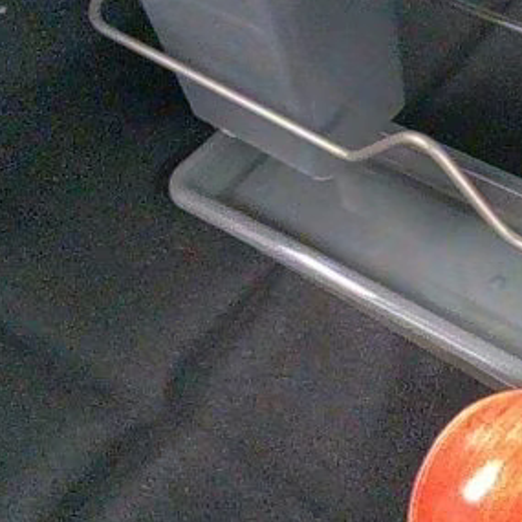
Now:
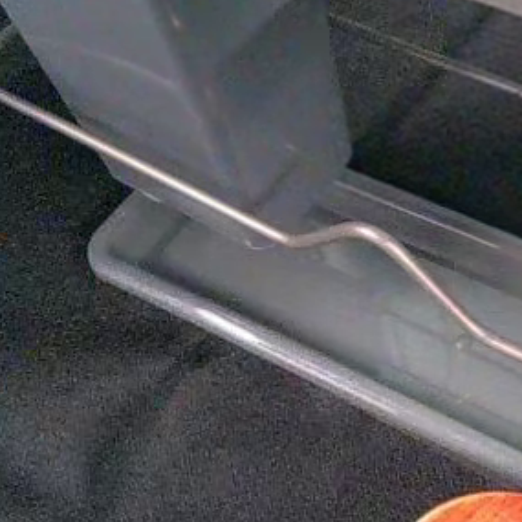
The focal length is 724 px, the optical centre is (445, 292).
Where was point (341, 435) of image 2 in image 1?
[392, 355]
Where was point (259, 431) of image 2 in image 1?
[318, 351]
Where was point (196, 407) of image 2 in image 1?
[263, 330]
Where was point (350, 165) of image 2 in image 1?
[399, 121]
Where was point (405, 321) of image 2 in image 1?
[451, 255]
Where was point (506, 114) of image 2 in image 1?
out of view
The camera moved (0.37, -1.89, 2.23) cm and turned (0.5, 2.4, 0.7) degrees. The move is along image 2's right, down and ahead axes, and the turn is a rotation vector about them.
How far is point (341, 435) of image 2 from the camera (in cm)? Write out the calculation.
Same point in image 1: (392, 355)
Lens distortion: small
Without the rotation = (392, 355) rotated by (-0.5, -2.4, -0.7) degrees = (362, 362)
Disparity in y = 362 − 435 = -73 px
Pixels from centre = 362 − 292 = 70 px
Depth = (focal length × move down − pixels from centre × move ahead) / disparity = (724 × (-1.89) − 70 × 2.23) / (-73) = (-1368.36 − 156.1) / (-73) = -1524.46 / (-73) = 20.9 cm
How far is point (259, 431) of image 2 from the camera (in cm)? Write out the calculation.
Same point in image 1: (318, 351)
Lens distortion: small
Without the rotation = (318, 351) rotated by (-0.5, -2.4, -0.7) degrees = (287, 360)
Disparity in y = 360 − 431 = -71 px
Pixels from centre = 360 − 292 = 68 px
Depth = (focal length × move down − pixels from centre × move ahead) / disparity = (724 × (-1.89) − 68 × 2.23) / (-71) = (-1368.36 − 151.64) / (-71) = -1520 / (-71) = 21.4 cm
